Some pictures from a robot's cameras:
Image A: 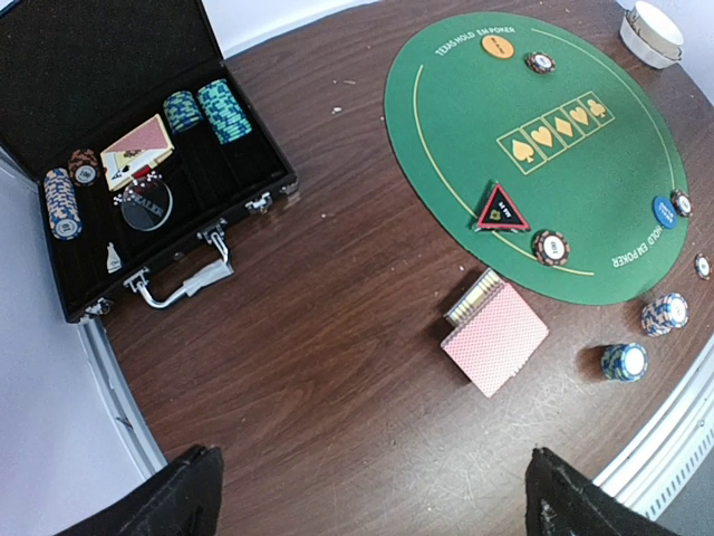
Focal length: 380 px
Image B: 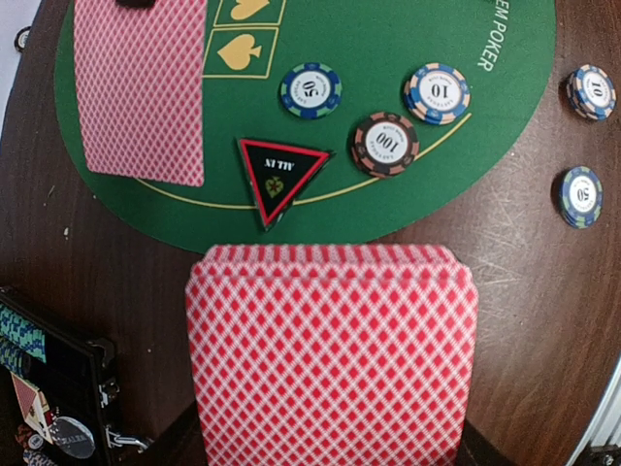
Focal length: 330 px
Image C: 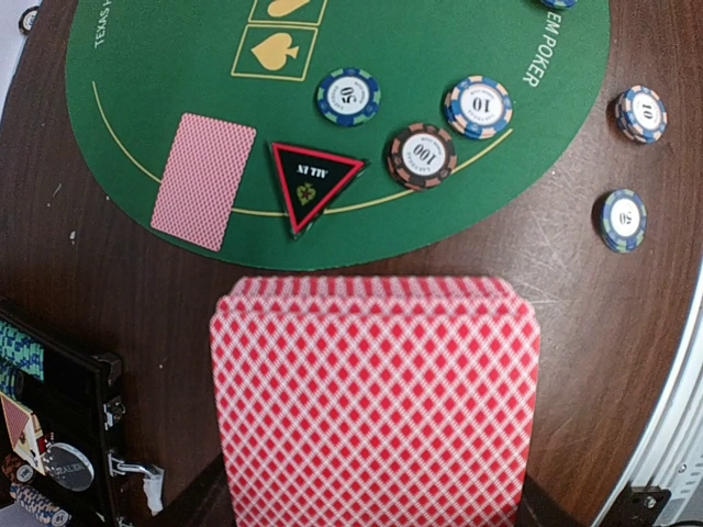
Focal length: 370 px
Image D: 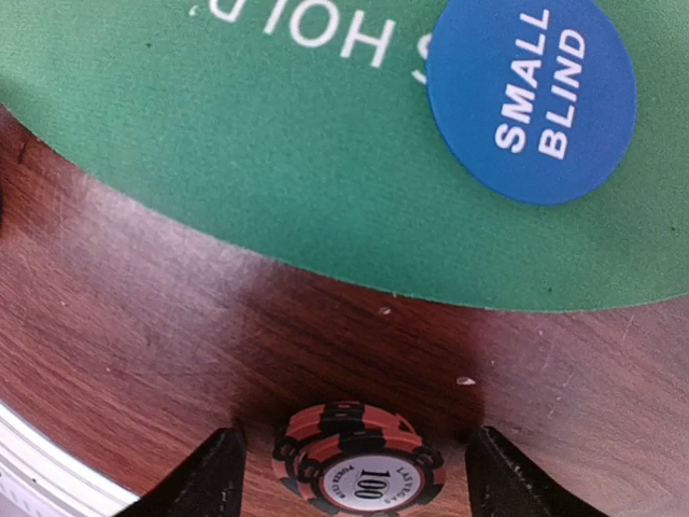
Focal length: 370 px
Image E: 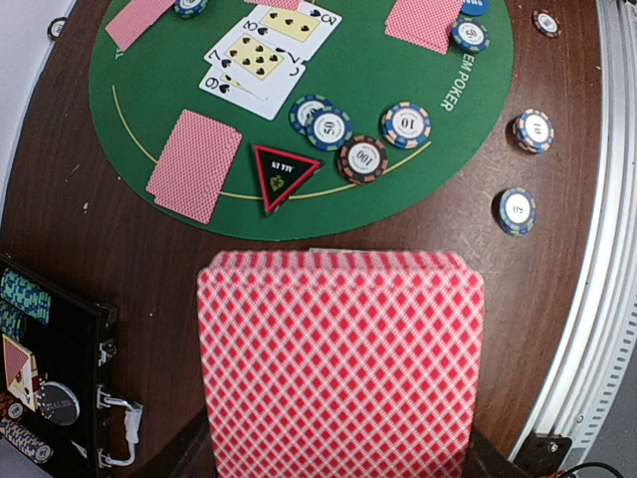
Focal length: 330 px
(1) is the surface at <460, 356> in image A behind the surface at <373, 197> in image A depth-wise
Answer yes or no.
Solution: No.
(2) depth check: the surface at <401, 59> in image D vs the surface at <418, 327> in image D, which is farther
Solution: surface at <418, 327> in image D
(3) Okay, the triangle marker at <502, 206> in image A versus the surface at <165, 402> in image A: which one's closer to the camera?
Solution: surface at <165, 402> in image A
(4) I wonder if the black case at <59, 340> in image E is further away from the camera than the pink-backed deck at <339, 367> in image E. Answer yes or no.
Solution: Yes.
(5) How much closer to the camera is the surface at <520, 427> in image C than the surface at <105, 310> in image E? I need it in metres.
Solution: 0.219
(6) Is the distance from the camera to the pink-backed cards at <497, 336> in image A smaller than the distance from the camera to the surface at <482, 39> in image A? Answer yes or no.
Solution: Yes.
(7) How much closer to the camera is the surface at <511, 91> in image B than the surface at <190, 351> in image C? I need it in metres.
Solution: 0.072
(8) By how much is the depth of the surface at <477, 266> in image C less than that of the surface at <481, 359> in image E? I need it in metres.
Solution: 0.055
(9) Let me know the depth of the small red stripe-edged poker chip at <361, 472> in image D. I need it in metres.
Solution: 0.080
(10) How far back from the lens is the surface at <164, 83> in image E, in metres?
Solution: 0.289
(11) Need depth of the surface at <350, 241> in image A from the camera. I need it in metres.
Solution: 0.380
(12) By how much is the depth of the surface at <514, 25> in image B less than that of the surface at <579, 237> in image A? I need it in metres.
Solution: 0.215
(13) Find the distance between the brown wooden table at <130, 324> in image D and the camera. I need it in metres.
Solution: 0.085
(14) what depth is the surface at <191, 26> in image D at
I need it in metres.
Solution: 0.060
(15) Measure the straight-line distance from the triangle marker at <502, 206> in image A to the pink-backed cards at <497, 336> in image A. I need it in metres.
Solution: 0.147
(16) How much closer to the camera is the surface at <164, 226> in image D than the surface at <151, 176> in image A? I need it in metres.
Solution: 0.288
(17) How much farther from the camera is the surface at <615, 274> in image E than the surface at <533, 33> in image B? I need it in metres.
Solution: 0.099
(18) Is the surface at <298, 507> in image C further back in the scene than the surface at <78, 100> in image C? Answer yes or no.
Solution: No.
